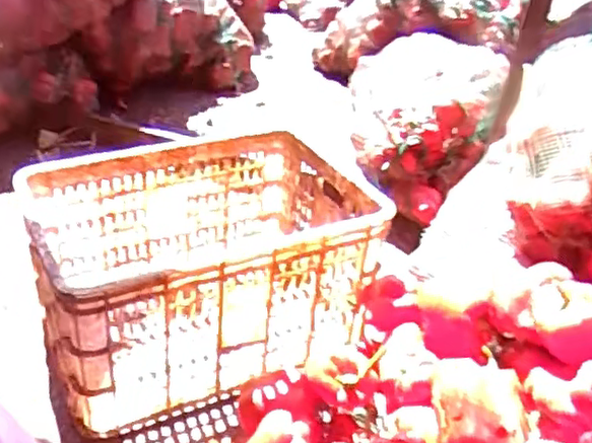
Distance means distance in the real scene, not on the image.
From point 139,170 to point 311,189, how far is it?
355 millimetres

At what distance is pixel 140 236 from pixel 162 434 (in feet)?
1.23

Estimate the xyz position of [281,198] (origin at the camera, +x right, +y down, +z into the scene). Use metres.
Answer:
(-0.029, -0.046, 1.298)

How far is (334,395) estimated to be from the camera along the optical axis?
2.958 ft

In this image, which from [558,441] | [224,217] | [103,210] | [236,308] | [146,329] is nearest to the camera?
[558,441]

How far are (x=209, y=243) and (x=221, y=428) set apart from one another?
0.41 metres

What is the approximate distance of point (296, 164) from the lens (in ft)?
4.04

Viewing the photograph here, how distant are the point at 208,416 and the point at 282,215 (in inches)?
17.90

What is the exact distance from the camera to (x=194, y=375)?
1.08 metres

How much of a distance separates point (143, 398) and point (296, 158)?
0.53m

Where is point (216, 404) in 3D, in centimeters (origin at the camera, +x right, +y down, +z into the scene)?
(-12.1, 28.1, 99.5)

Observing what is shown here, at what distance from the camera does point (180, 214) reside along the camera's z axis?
1.20 meters

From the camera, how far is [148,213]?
1164 millimetres

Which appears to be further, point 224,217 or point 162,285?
point 224,217

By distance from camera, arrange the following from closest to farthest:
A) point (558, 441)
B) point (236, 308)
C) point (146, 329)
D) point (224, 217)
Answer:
point (558, 441) < point (146, 329) < point (236, 308) < point (224, 217)

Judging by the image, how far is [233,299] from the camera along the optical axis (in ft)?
3.29

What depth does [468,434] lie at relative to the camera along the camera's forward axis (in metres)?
0.76

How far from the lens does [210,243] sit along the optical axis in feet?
4.19

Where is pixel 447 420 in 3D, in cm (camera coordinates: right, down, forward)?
(17.3, 22.9, 77.1)

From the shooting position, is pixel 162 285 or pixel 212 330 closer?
pixel 162 285

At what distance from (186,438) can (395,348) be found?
33.5 centimetres

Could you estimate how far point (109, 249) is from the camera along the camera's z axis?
1170 mm

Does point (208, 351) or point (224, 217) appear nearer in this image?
point (208, 351)
